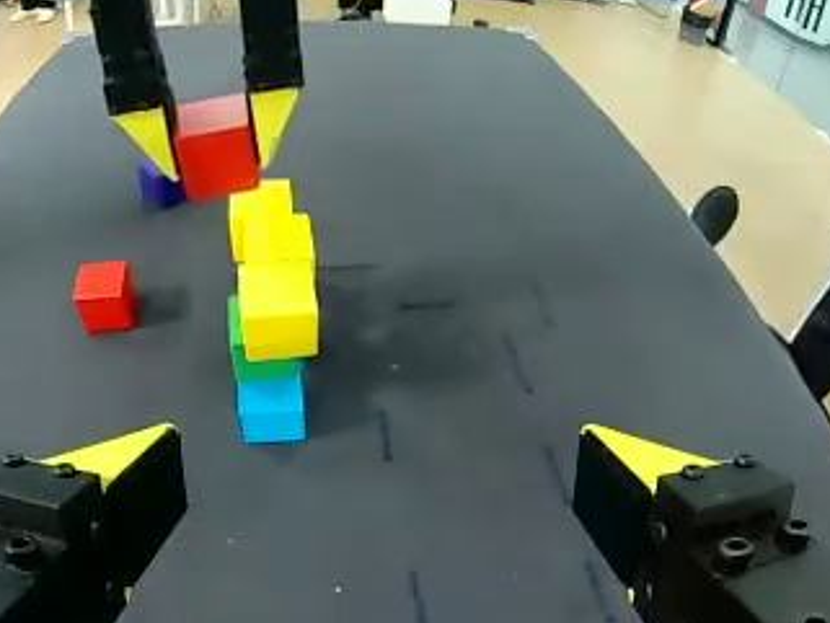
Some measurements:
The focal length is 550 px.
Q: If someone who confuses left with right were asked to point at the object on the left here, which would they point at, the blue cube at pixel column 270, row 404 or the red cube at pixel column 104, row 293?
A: The blue cube.
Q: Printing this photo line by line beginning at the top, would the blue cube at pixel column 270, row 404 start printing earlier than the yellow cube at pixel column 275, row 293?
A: No.
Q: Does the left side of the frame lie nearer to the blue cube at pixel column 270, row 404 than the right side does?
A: Yes.
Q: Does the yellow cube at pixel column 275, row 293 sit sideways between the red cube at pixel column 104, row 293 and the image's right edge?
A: Yes.
